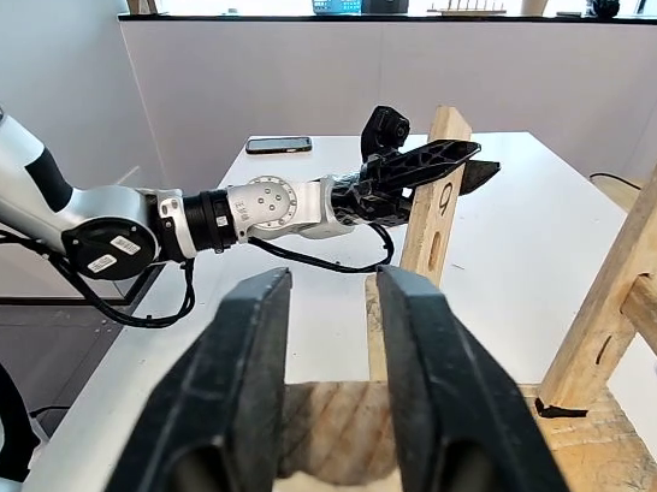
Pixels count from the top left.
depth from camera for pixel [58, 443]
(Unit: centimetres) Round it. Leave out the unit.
30
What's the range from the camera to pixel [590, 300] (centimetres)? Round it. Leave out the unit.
25
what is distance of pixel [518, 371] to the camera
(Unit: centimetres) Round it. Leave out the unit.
34
